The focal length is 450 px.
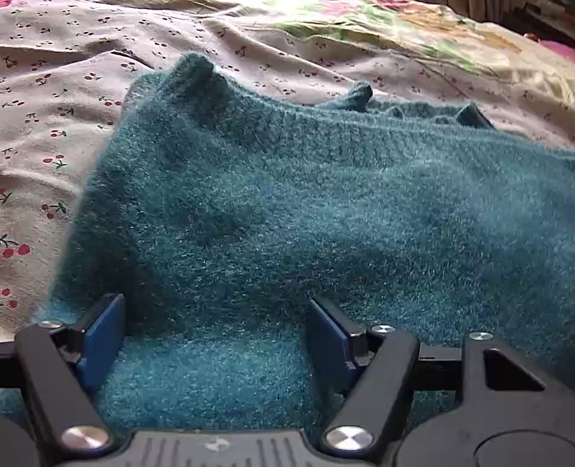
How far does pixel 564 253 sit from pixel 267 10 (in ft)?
1.790

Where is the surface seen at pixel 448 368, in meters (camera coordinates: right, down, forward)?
(0.038, 0.032, 0.098)

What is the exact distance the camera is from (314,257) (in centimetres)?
17.5

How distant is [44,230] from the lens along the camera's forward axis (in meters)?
0.193

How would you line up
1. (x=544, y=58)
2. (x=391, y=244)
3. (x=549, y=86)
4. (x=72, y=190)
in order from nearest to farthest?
(x=391, y=244)
(x=72, y=190)
(x=549, y=86)
(x=544, y=58)

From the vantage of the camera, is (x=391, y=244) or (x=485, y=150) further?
(x=485, y=150)

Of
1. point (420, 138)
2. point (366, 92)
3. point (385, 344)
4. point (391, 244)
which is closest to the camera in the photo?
point (385, 344)

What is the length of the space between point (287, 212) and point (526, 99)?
18.32 inches

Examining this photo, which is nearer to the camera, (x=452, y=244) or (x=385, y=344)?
(x=385, y=344)

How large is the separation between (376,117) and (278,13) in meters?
0.417

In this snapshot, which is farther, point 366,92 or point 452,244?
point 366,92

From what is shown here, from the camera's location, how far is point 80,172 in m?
0.229

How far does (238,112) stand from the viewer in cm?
24.4

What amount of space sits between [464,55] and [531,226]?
478 mm

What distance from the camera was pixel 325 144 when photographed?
24.5 centimetres

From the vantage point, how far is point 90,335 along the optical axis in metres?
0.099

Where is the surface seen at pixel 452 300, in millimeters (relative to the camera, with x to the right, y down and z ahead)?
(65, 27, 168)

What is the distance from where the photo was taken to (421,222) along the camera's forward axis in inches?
7.74

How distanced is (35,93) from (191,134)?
0.168 metres

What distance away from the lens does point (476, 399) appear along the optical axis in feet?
0.240

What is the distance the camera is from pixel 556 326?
163 mm

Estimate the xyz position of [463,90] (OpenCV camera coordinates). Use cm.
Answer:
(21.5, -16.4, 49.0)

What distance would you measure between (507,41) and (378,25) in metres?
0.389
